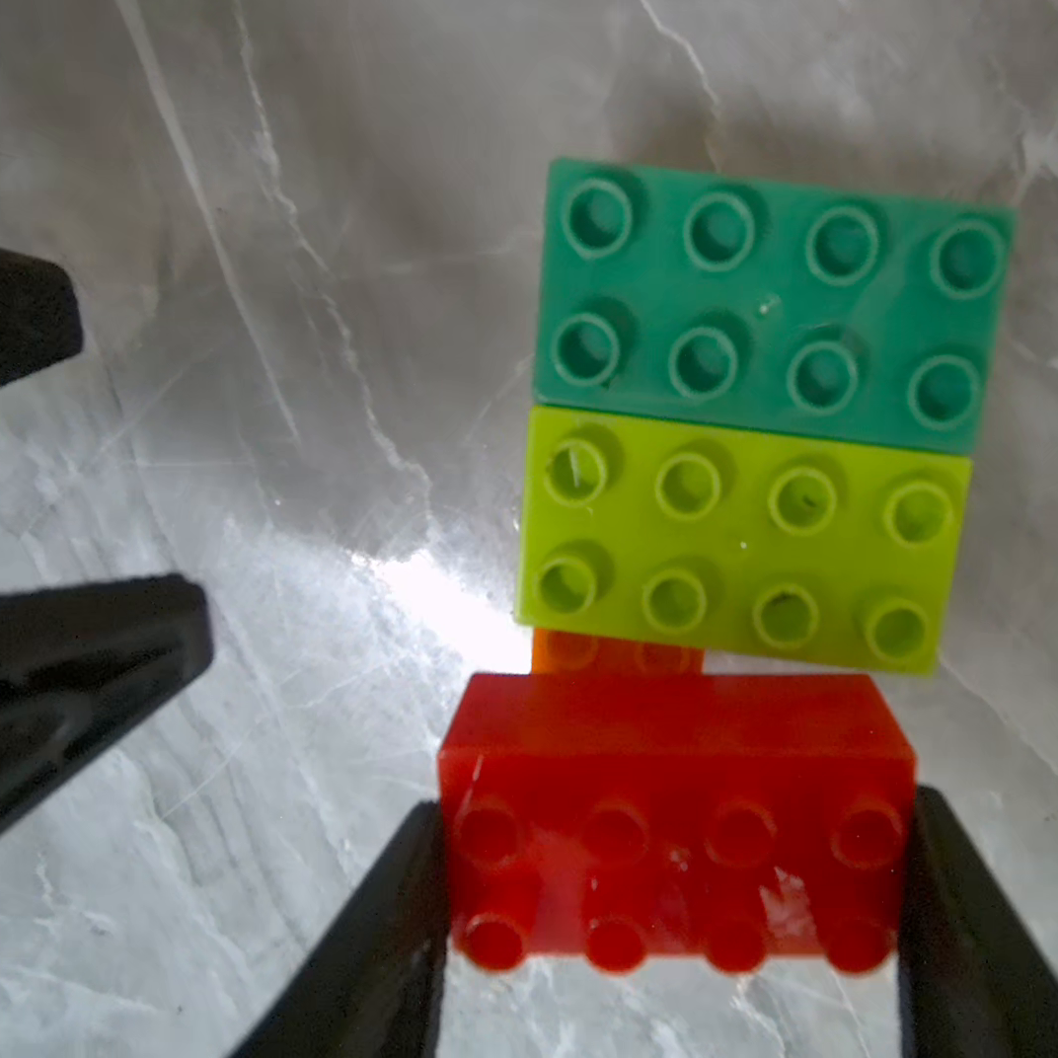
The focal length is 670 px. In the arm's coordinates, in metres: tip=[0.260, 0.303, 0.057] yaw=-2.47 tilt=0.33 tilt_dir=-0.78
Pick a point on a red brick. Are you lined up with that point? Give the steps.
Red brick: pixel (670, 747)
Where the gripper would land: (631, 842)
Gap right in the image ≈ 0.005 m
Gap up in the image ≈ 0.018 m
Image right, in the arm's axes = (cos(yaw), sin(yaw)) = (cos(-2.47), sin(-2.47)) = (-0.783, -0.622)
Image up, in the arm's axes = (-sin(yaw), cos(yaw)) = (0.622, -0.783)
Move = gap right * image right + gap up * image up = 0.005 * (-0.783, -0.622) + 0.018 * (0.622, -0.783) = (0.007, -0.017) m
New position = tip + move = (0.260, 0.303) + (0.007, -0.017) = (0.267, 0.286) m
Length of the move = sqrt(0.007^2 + (-0.017)^2) = 0.018 m
Lined up (within 0.02 m)? 0.018 < 0.02, so yes
